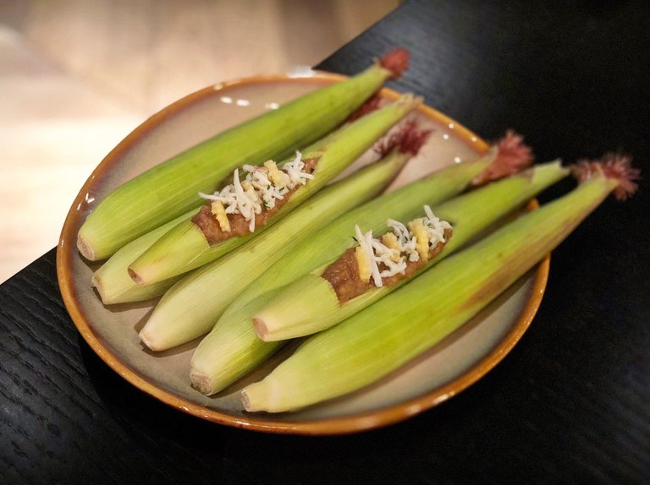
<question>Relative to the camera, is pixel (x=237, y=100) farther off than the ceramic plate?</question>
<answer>Yes.</answer>
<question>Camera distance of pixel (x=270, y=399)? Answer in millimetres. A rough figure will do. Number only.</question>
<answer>345</answer>
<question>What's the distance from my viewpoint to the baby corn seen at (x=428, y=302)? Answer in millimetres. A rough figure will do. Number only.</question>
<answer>373</answer>
